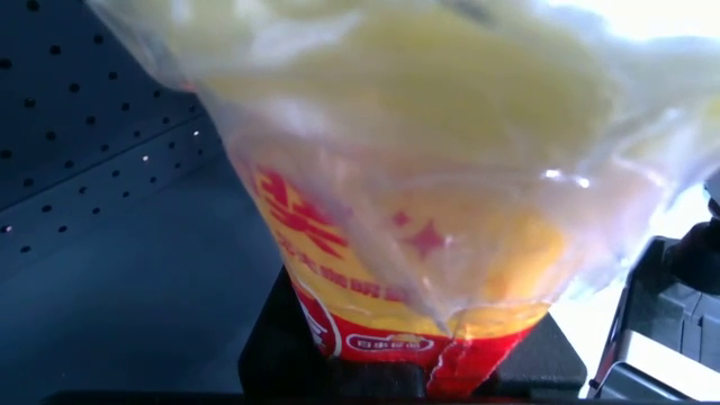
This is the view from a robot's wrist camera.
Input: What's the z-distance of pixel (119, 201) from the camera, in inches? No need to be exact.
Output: 12 inches
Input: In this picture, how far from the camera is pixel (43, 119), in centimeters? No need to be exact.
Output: 23 centimeters
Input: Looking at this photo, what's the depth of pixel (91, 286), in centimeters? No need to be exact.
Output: 27 centimeters
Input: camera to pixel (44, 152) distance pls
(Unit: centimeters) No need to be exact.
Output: 24 centimeters
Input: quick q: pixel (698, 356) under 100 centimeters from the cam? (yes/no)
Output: yes
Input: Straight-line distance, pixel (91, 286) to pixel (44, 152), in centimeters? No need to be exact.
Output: 10 centimeters
